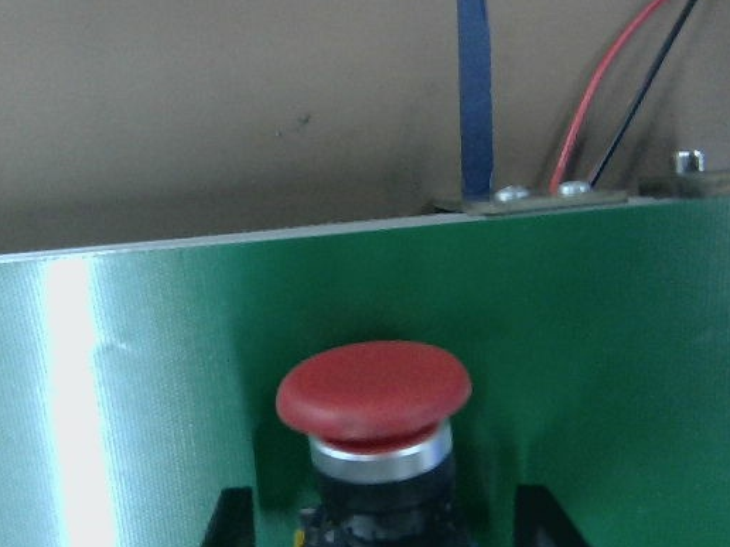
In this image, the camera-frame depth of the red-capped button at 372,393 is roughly 5.2 inches.
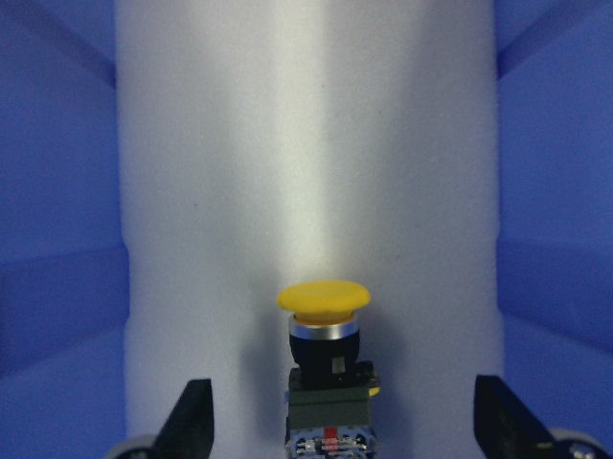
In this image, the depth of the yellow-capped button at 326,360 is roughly 6.8 inches.
